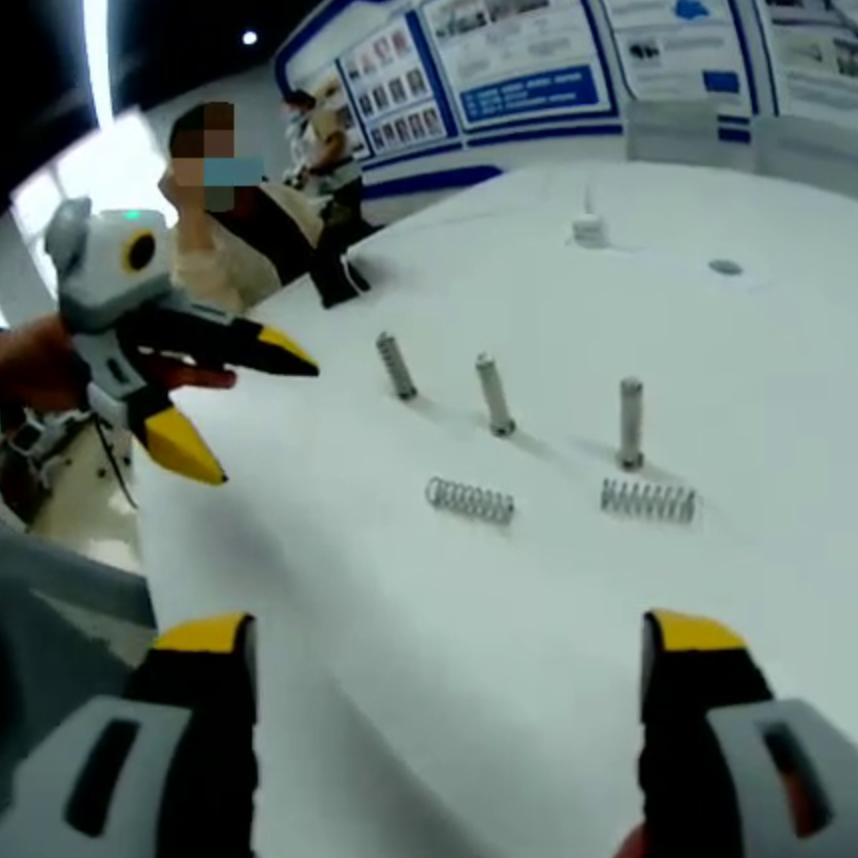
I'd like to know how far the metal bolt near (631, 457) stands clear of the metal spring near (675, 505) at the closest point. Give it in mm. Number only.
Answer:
10
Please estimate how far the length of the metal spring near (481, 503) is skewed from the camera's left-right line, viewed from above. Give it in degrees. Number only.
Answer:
30
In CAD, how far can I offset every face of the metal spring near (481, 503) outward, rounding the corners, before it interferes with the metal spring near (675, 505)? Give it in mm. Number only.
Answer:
48
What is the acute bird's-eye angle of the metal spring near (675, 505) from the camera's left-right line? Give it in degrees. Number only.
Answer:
27
